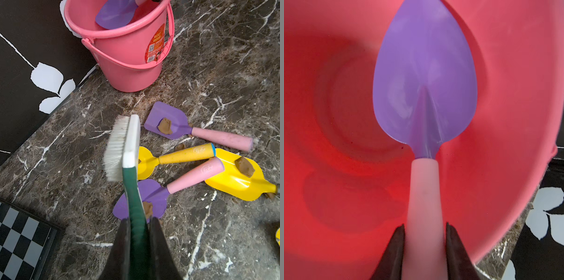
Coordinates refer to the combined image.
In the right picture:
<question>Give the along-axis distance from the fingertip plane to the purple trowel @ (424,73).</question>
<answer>Approx. 59 mm.</answer>
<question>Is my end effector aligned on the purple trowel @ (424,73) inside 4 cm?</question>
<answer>No</answer>
